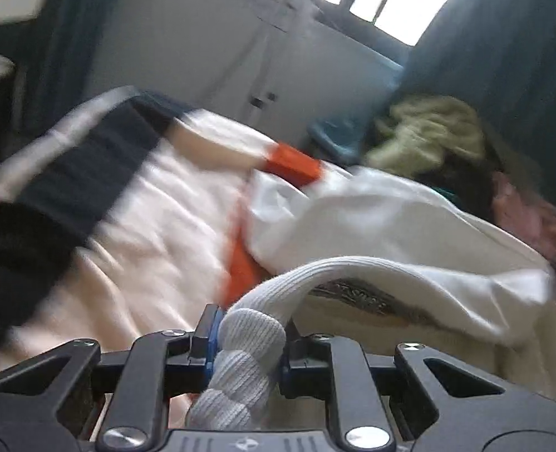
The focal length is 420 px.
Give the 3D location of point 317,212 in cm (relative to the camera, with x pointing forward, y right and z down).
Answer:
(42.5, 4.0, -1.4)

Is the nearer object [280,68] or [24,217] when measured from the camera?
[24,217]

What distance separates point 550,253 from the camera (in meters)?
1.34

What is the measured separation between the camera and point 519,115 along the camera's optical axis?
1659 millimetres

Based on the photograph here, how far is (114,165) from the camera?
0.41m

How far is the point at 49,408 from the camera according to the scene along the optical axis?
0.206 feet

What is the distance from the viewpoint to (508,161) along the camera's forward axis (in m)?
1.53

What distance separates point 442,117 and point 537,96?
2.041 feet

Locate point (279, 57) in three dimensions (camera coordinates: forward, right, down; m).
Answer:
(1.599, 0.012, -0.681)

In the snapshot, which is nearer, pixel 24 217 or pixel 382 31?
pixel 24 217

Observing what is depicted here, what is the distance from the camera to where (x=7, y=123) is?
1.26 m

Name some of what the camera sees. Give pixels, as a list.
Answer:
- cream sweatshirt (399, 220)

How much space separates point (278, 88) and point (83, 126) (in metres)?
1.32

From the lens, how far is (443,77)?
157.0 cm

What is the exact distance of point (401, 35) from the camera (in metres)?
1.70

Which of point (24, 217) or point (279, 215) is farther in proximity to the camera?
point (279, 215)

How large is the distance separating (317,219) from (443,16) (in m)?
1.47

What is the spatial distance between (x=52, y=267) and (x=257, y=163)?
1.142 feet
